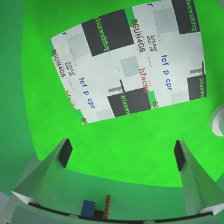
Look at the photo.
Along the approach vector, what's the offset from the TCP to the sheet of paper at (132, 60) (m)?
approx. 0.188 metres
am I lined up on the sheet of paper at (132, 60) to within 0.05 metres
yes
